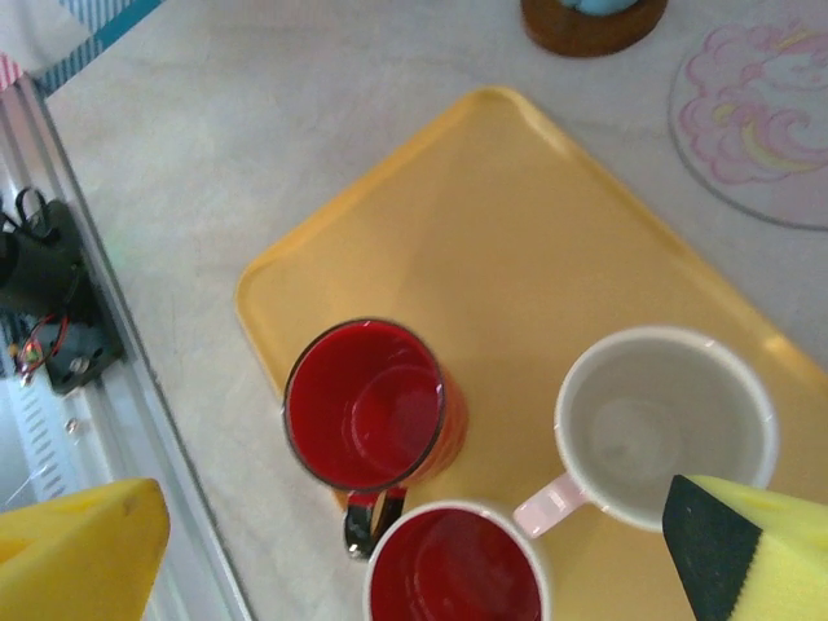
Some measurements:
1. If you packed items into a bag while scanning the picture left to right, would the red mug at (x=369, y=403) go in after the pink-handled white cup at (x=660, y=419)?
no
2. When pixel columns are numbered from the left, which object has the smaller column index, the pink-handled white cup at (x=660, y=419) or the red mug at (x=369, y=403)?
the red mug
